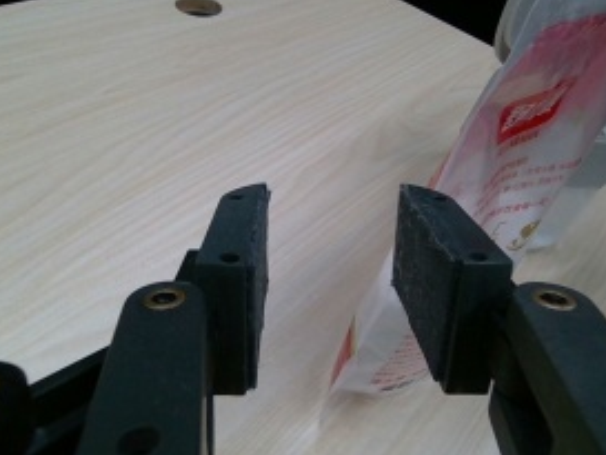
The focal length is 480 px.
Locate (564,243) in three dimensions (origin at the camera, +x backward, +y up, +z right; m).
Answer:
(-0.359, -0.012, 0.196)

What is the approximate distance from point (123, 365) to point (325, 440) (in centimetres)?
19.3

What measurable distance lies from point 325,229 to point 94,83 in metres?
0.226

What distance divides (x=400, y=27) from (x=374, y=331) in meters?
0.474

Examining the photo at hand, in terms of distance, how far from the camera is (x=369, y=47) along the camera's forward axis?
515 mm

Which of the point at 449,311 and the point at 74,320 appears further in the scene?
the point at 74,320

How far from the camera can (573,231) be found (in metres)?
0.369

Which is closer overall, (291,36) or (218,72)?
(218,72)

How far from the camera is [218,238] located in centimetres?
8.9

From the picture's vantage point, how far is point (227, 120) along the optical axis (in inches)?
15.12

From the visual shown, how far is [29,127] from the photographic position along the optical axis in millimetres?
339

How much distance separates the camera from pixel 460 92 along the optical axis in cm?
48.5

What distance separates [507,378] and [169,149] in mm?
311

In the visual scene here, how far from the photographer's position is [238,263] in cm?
8.1

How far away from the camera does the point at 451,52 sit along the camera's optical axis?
54.4 centimetres

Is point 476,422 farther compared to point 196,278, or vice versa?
point 476,422

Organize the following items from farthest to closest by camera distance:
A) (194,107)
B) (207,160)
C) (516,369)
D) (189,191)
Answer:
1. (194,107)
2. (207,160)
3. (189,191)
4. (516,369)

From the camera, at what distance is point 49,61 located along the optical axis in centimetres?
39.5

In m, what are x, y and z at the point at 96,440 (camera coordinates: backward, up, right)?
(-0.050, -0.022, -0.022)

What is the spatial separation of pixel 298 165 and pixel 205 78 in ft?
0.420

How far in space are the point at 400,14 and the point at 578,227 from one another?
0.353m

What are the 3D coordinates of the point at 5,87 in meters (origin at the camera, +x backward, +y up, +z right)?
(-0.363, 0.106, -0.226)

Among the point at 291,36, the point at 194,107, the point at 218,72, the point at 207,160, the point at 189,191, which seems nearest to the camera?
the point at 189,191
